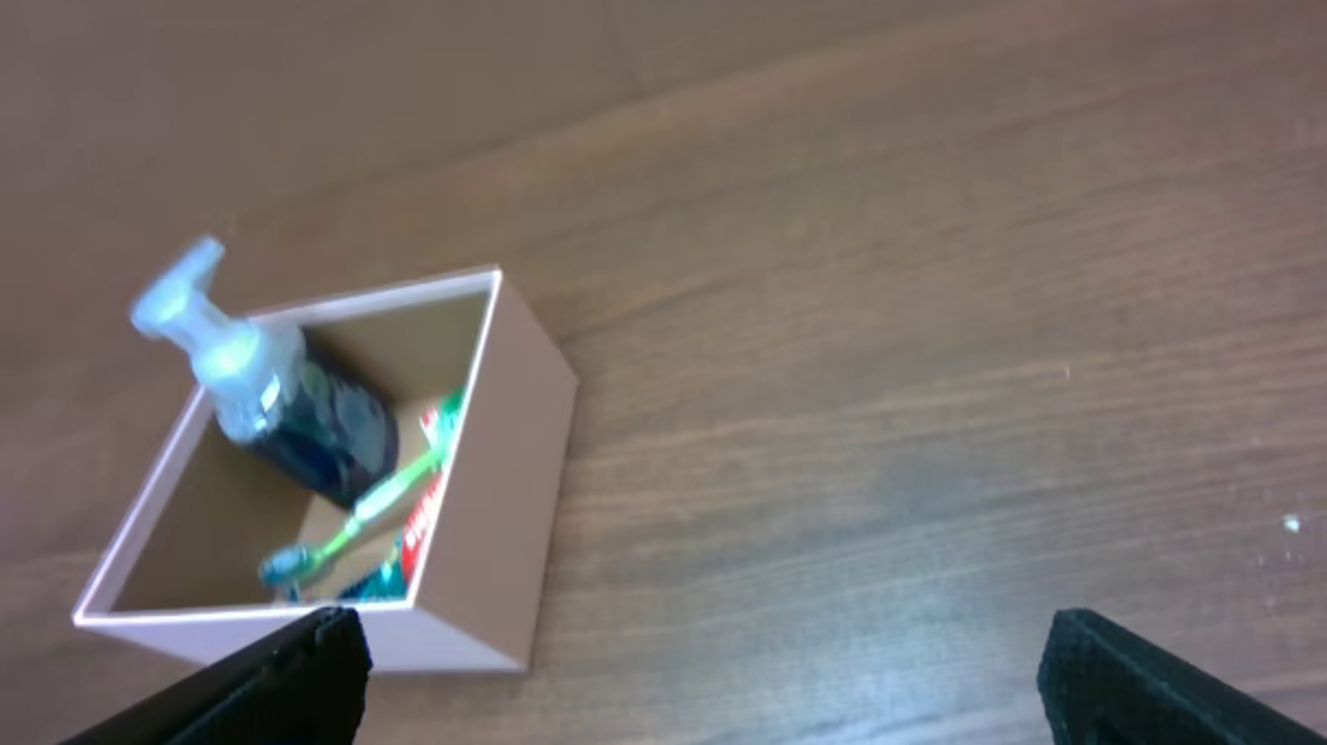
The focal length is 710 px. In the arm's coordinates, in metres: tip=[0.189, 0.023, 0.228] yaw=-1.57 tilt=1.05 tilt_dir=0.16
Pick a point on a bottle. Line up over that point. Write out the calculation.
Bottle: at (298, 411)
Where the gripper would land: below the picture
Error right in the picture ≈ -0.274 m
Error up in the picture ≈ 0.186 m
Picture right, in the arm's axes = (cos(yaw), sin(yaw)) = (cos(-1.57), sin(-1.57)) = (0.001, -1.000)
Picture up, in the arm's axes = (-sin(yaw), cos(yaw)) = (1.000, 0.001)
Move = error right × picture right + error up × picture up = -0.274 × (0.001, -1.000) + 0.186 × (1.000, 0.001) = (0.186, 0.274) m
New position = tip + move = (0.189, 0.023) + (0.186, 0.274) = (0.375, 0.297) m
Distance to move = √(0.186² + 0.274²) = 0.331 m
Lined up already (within 0.02 m)? 0.331 ≥ 0.02, so no
